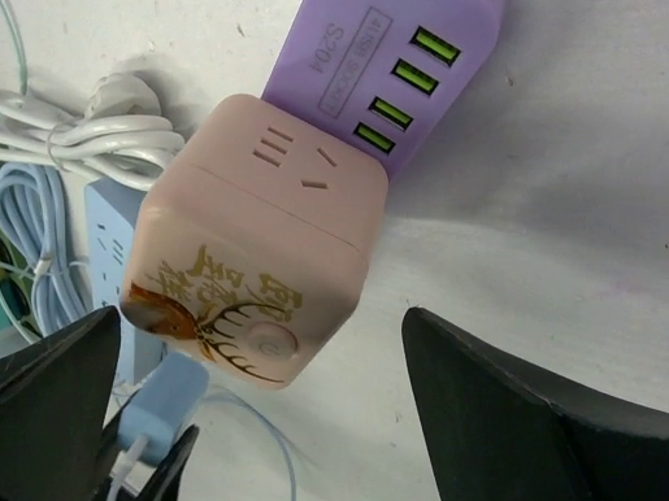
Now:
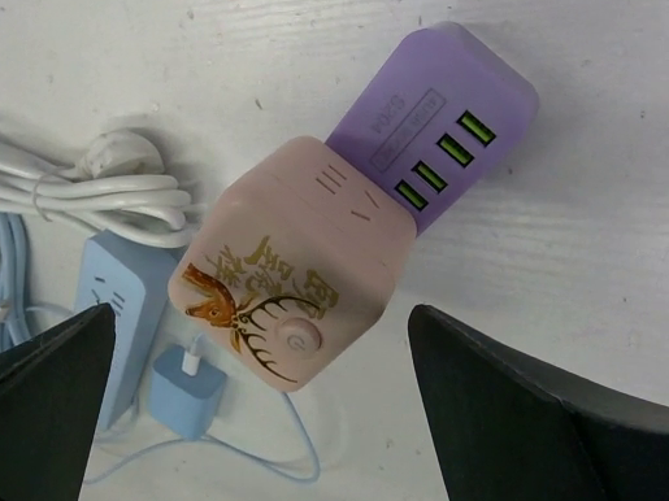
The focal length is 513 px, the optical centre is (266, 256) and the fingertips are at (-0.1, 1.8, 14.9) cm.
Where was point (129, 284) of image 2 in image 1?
[124, 231]
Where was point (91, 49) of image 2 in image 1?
out of view
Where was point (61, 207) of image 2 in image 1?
[68, 154]
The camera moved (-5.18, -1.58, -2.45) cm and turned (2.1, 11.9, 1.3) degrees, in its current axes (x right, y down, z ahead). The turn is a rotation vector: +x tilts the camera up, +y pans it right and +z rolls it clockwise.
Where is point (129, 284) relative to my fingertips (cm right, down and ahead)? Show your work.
Match in image 1: (124, 231)
Lens distortion: small
Without the rotation = (124, 231) rotated by (-2.1, -11.9, -1.3) degrees = (0, 253)
Disparity in x = 0 - 129 = -129 px
Pixels from centre = 0 - 266 = -266 px
Depth = (focal length · move right - pixels from centre · move ahead) / disparity = (513 · (-5.18) - (-266) · (-2.45)) / (-129) = (-2657.34 - 651.7) / (-129) = -3309.04 / (-129) = 25.7 cm
Right of the camera = (x - centre x) · depth / focal length = (129 - 266) · 25.7 / 513 = -6.9 cm
Down from the camera = (y - centre y) · depth / focal length = (284 - 256) · 25.7 / 513 = 1.4 cm
Offset = (right, down, depth) - fingertips = (-6.9, 1.4, 25.7) - (-0.1, 1.8, 14.9) = (-6.8, -0.4, 10.8) cm
Between the fingers? no
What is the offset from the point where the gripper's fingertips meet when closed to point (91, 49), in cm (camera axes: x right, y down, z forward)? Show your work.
Match in image 1: out of view, so can't triangulate
Estimated depth ≈ 26.2 cm
Right of the camera = (x - centre x) · depth / focal length = (91 - 266) · 26.2 / 513 = -8.9 cm
Down from the camera = (y - centre y) · depth / focal length = (49 - 256) · 26.2 / 513 = -10.6 cm
Offset = (right, down, depth) - fingertips = (-8.9, -10.6, 26.2) - (-0.1, 1.8, 14.9) = (-8.8, -12.4, 11.3) cm
Between the fingers? no
